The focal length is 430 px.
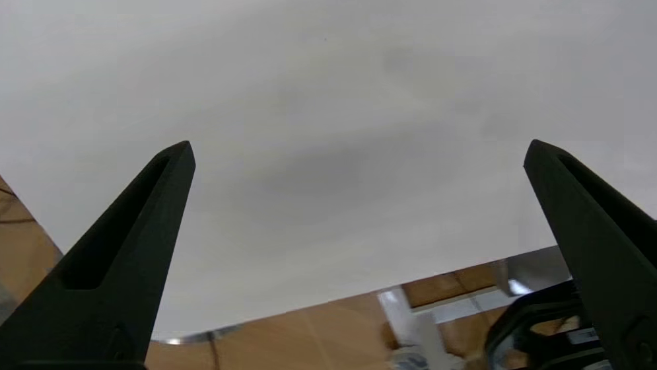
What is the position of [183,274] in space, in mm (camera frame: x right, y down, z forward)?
(-94, 58, 278)

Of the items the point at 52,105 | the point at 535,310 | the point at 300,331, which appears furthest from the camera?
the point at 300,331

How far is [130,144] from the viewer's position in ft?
0.765

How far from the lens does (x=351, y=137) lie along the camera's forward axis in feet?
0.754

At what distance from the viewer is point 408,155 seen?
23.5 cm

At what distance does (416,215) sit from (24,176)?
0.227 m

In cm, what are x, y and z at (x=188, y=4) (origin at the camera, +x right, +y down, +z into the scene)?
(-6.6, -8.4, 19.7)

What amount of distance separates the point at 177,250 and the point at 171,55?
0.121m

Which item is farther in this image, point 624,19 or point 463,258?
point 463,258

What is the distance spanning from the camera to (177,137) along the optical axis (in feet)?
0.757

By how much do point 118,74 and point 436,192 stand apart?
0.182 metres

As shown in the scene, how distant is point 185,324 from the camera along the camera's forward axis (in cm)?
30.0

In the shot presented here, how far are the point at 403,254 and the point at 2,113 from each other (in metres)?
0.239

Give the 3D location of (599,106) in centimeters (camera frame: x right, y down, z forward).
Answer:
(14.3, -4.1, 21.9)

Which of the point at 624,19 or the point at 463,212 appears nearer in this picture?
the point at 624,19

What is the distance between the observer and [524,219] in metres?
0.255

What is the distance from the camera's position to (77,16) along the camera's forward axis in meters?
0.200

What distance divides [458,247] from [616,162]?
0.101 m

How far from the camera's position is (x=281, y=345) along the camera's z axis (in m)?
1.115

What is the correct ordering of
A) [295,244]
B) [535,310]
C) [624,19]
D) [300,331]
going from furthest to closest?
[300,331], [535,310], [295,244], [624,19]

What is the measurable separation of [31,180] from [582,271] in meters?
0.273

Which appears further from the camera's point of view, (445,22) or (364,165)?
(364,165)

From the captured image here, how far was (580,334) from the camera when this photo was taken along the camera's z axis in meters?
0.307
